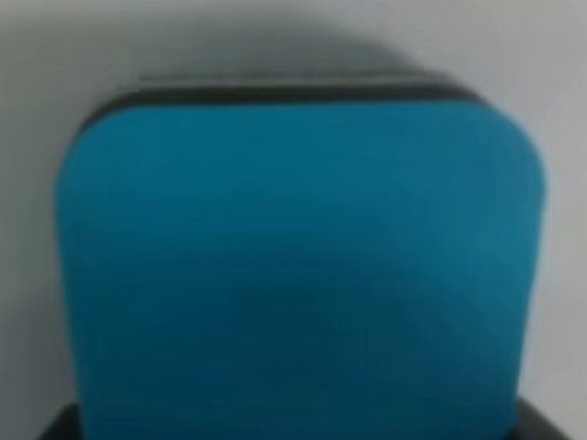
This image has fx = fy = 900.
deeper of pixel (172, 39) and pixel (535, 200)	Pixel (172, 39).
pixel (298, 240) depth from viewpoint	9 centimeters.
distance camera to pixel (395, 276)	9 centimeters.
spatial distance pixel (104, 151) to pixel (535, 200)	4 centimeters.
